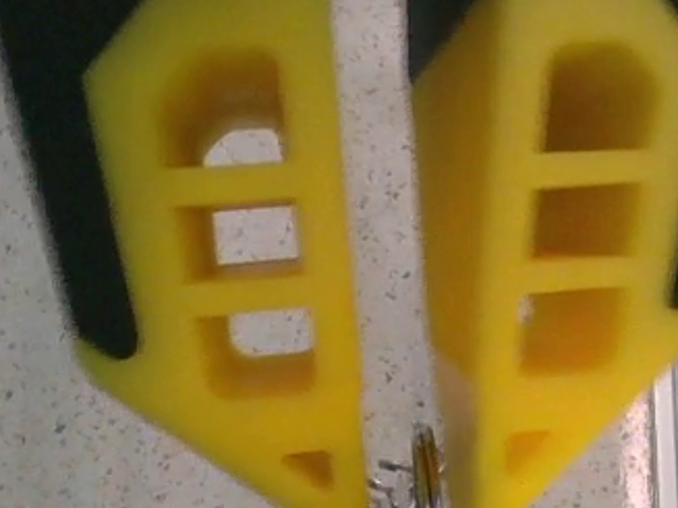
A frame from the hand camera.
- Say the depth of the spot at pixel x=635, y=328. I need it in mm.
- The spot at pixel x=635, y=328 sits 77 millimetres from the camera.
- Say the depth of the spot at pixel x=511, y=7. I need it in mm.
- The spot at pixel x=511, y=7 sits 64 millimetres from the camera.
- Say the depth of the spot at pixel x=658, y=115. I need it in mm.
- The spot at pixel x=658, y=115 sits 69 millimetres from the camera.
- Say the depth of the spot at pixel x=158, y=417. I need it in mm.
- The spot at pixel x=158, y=417 sits 77 millimetres from the camera.
- Say the depth of the spot at pixel x=529, y=363. I need it in mm.
- The spot at pixel x=529, y=363 sits 80 millimetres from the camera.
